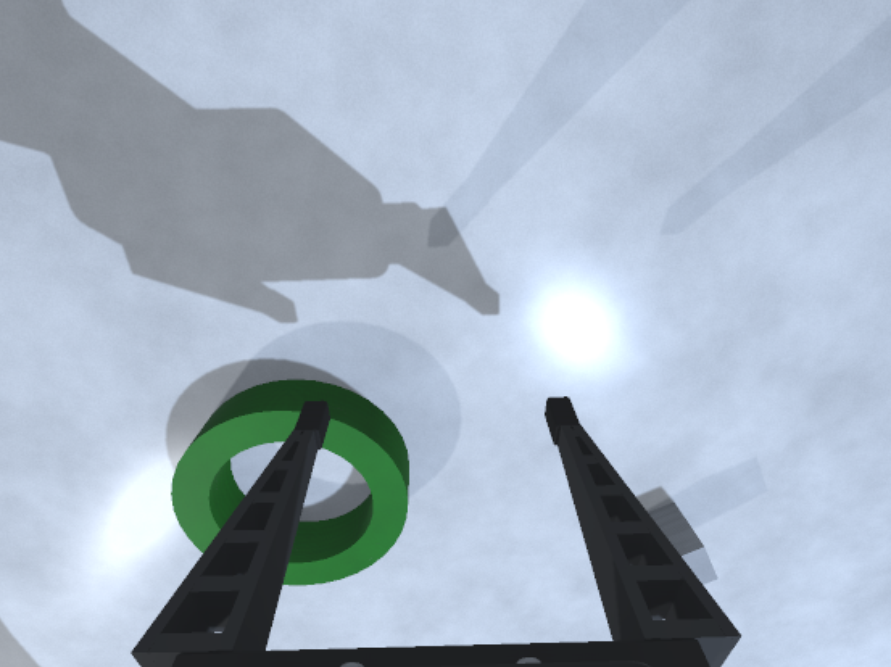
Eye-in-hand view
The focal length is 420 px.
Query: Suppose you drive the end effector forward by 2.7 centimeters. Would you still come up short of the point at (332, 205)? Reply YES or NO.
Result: YES
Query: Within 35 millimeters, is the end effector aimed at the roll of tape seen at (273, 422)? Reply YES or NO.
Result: NO
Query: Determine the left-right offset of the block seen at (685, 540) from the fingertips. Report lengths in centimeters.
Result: right by 13.1 centimeters
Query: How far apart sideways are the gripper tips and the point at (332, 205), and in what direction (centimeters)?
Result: left by 4.3 centimeters
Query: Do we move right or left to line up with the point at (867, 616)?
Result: right
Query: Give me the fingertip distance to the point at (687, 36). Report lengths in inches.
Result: 6.7 inches
